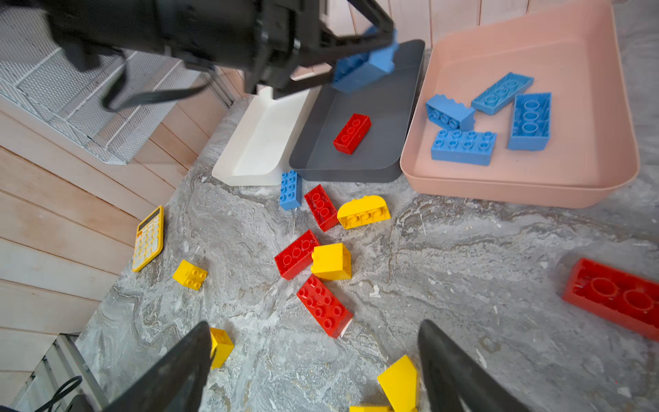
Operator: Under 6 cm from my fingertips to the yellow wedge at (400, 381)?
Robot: No.
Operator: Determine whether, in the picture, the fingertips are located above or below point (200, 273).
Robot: Below.
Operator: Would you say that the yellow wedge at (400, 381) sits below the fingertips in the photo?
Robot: Yes.
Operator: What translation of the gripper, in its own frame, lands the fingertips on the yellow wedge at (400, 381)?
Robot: 7.3 cm to the right, 12.1 cm down, 4.4 cm forward.
